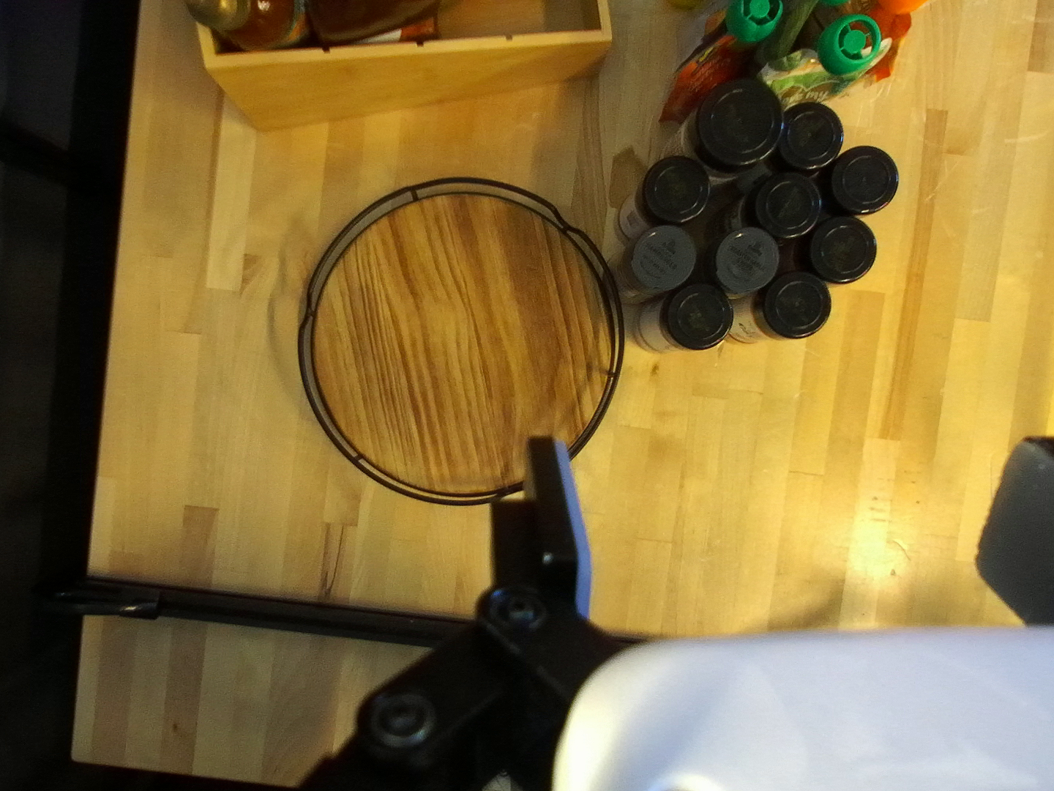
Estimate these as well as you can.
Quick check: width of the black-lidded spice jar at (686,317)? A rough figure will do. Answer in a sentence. The real width of the black-lidded spice jar at (686,317) is roughly 4 cm.
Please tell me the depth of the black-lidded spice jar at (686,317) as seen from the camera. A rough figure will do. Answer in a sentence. The estimated depth of the black-lidded spice jar at (686,317) from the camera is 50 cm.
